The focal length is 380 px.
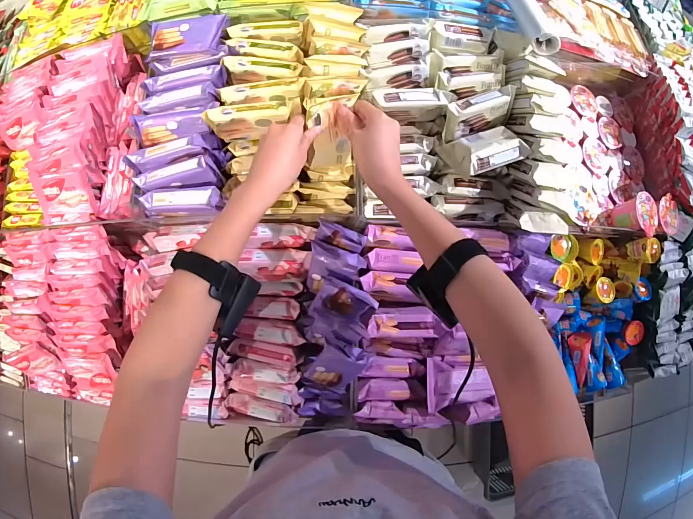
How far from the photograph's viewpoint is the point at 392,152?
1.290 ft

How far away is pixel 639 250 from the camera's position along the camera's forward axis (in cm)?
52.4

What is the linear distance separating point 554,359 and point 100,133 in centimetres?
60.8

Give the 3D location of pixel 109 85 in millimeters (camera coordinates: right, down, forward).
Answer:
(-347, -270, 436)

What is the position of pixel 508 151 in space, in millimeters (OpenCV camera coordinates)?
(224, -148, 465)

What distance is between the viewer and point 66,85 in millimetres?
413

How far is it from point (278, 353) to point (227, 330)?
0.584 ft

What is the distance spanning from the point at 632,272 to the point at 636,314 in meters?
0.096

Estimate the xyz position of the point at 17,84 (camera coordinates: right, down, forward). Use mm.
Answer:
(-539, -312, 392)

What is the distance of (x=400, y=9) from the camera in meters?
0.452

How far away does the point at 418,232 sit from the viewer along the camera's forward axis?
0.348 metres

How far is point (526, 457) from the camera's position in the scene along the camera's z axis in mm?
212

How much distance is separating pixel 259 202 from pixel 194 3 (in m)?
0.338

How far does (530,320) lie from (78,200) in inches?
21.82

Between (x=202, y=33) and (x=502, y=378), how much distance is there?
1.707 feet

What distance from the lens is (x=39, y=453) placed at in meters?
1.269

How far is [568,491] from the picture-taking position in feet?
0.547

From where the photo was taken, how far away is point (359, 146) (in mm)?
398
